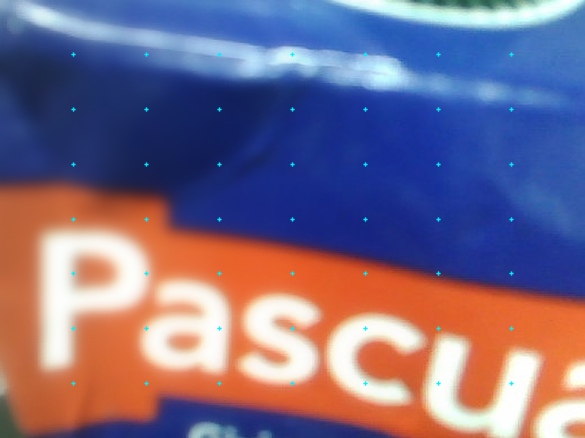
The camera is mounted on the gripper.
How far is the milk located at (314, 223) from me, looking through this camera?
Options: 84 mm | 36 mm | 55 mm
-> 36 mm
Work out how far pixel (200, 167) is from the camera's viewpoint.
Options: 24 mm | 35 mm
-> 35 mm
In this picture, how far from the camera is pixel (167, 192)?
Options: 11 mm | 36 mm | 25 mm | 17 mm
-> 36 mm
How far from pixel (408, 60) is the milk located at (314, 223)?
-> 12 mm
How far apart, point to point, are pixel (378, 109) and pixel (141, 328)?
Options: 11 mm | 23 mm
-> 23 mm
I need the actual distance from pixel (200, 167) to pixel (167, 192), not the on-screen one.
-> 3 mm
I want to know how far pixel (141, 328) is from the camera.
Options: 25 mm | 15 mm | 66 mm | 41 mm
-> 41 mm
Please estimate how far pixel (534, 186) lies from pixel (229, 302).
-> 21 mm
